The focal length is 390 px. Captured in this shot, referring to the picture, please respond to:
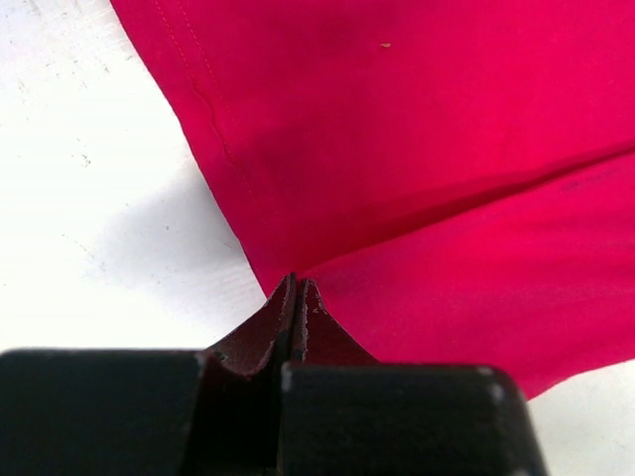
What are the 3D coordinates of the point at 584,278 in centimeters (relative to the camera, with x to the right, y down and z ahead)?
(13.7, 1.9, 19.5)

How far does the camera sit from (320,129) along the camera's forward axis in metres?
0.158

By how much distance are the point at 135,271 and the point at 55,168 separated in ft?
0.172

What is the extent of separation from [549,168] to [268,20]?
0.136 metres

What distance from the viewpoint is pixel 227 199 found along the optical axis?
164mm

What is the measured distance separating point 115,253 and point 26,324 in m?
0.058

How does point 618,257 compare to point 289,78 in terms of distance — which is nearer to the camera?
point 289,78

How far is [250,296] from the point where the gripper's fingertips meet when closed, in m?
0.044

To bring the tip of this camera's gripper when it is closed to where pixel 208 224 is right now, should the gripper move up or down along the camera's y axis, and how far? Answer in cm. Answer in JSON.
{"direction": "up", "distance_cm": 2.5}

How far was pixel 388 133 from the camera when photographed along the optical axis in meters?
0.161

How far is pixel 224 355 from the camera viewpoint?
0.075 meters

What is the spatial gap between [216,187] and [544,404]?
0.231 metres

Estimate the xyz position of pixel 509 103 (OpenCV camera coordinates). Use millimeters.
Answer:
(81, -57, 161)

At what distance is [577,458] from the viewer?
0.260 m

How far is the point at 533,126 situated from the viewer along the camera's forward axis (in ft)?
0.545

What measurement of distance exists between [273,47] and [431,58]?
0.062 metres

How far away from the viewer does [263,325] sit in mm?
95

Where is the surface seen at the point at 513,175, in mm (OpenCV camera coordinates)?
(89, -30, 174)

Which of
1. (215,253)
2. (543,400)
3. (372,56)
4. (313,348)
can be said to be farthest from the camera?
(543,400)

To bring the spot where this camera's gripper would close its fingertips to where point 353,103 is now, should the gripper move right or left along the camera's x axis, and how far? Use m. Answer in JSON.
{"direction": "right", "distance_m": 0.021}

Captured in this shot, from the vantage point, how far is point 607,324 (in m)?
0.210

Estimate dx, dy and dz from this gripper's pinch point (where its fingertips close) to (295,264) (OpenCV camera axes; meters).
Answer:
(-0.004, -0.007, 0.030)

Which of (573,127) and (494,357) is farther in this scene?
(494,357)

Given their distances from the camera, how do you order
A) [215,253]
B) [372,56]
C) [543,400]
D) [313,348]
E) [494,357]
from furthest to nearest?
[543,400] → [494,357] → [215,253] → [372,56] → [313,348]

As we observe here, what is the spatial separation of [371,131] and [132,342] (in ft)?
0.488

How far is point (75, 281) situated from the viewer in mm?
171

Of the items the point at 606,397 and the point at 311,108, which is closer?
the point at 311,108
